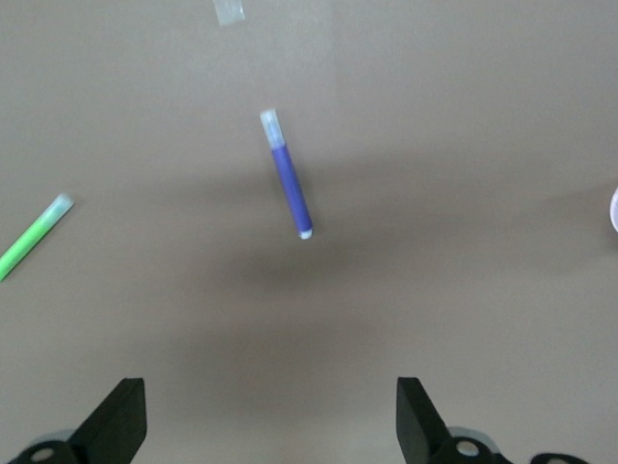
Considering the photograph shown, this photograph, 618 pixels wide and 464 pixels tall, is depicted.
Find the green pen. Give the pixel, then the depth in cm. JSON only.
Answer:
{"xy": [25, 241], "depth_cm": 43.4}

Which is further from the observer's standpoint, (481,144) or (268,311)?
(268,311)

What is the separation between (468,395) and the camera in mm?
522

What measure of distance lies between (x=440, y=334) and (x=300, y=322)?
0.531 feet

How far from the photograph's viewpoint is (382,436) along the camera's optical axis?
0.537 m

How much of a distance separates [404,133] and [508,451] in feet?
1.408

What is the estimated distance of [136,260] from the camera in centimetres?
45.3

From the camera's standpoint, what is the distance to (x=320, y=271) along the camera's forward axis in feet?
1.527

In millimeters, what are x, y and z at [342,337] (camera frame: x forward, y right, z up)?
(492, 38, -121)

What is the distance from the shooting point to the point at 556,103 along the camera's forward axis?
419 mm

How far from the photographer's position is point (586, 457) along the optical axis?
21.97 inches

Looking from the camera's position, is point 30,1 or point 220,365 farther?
point 220,365

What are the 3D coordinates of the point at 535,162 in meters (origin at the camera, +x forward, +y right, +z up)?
(0.437, 0.231, 0.071)

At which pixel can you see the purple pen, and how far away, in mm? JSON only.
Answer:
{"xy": [289, 174], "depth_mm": 419}

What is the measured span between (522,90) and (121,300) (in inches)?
18.46

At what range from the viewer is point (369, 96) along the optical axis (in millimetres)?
411

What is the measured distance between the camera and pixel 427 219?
452 millimetres

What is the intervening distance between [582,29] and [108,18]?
1.441ft

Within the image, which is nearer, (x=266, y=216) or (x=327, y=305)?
(x=266, y=216)
